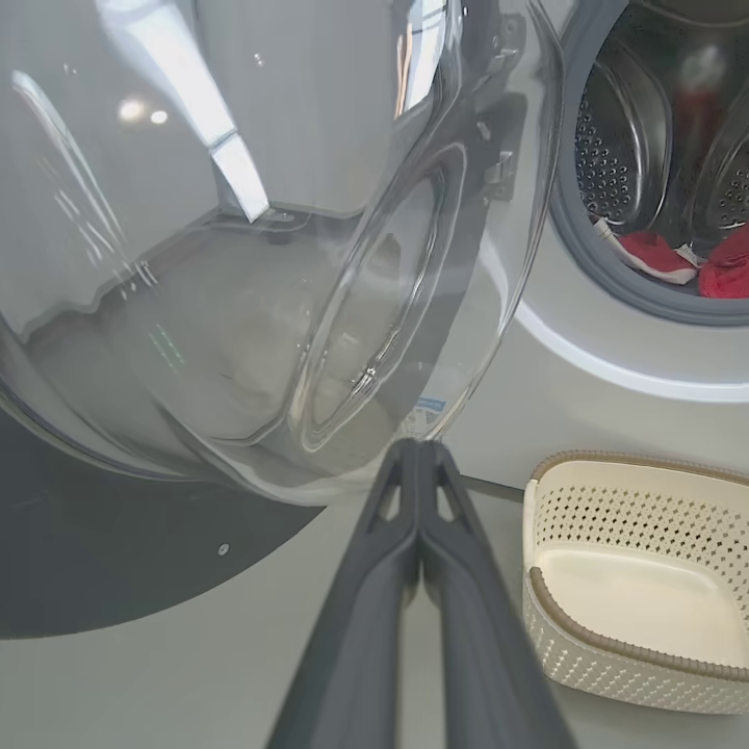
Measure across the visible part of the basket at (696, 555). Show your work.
Actual size ≈ 22.5 cm
Opposite edges: (677, 710), (707, 468)
Size in the image = √((707 − 677)² + (710 − 468)²) = 244 px
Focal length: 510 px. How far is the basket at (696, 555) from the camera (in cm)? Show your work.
Distance = focal length × actual size / size in the image = 510 × 22.5 / 244 = 47.0 cm
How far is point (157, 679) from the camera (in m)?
0.448
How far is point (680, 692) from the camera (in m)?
0.379
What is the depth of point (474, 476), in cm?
61.9
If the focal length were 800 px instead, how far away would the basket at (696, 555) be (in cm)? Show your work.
Distance = focal length × actual size / size in the image = 800 × 22.5 / 244 = 73.8 cm
